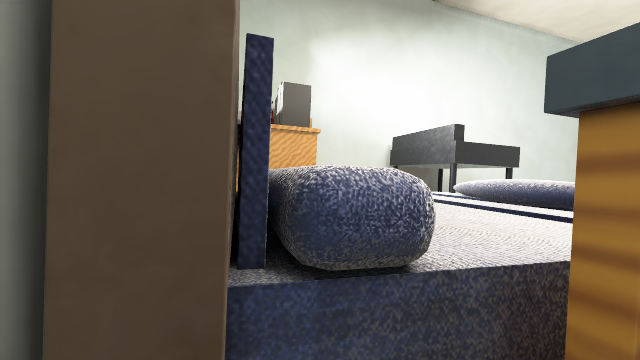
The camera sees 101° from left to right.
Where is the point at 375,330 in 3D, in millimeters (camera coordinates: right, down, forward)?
(71, 194, 343)

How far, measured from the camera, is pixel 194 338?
0.215 m

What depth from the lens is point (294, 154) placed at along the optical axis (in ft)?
6.559

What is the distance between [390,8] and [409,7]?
244 millimetres

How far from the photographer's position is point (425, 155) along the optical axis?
2.305 meters

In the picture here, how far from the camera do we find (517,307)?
0.417m

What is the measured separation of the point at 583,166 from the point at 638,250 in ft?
0.270

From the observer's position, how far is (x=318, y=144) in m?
2.677

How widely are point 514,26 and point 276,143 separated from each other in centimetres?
356.9

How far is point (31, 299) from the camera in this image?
8.53 inches

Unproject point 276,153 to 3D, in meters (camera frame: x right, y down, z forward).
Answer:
(-0.319, -0.195, 1.959)

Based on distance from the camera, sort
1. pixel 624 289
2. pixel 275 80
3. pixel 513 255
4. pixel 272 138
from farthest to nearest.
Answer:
pixel 275 80
pixel 272 138
pixel 513 255
pixel 624 289

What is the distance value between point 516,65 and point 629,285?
4.215 m

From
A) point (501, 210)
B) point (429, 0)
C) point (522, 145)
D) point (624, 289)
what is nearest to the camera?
point (624, 289)

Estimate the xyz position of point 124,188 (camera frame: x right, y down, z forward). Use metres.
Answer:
(-0.145, 0.006, 0.198)

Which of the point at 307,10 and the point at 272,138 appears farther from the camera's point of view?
the point at 307,10

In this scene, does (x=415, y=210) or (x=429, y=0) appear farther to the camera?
(x=429, y=0)

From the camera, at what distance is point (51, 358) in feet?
0.615

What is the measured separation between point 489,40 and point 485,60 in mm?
257

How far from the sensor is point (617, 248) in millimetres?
237

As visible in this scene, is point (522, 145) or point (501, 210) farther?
point (522, 145)

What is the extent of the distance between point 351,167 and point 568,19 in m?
4.604

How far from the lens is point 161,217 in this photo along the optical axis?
20.5cm
